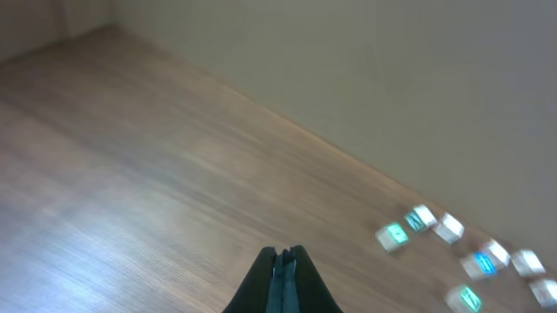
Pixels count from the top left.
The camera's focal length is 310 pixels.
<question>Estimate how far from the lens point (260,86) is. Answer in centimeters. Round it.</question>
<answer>59 centimeters</answer>
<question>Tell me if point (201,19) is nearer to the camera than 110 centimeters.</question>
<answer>Yes</answer>
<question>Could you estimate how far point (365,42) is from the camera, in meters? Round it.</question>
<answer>0.46 meters</answer>
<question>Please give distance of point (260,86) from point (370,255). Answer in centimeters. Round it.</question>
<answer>36 centimeters</answer>
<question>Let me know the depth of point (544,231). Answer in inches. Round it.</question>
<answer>21 inches</answer>
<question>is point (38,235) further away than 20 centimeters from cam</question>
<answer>Yes</answer>
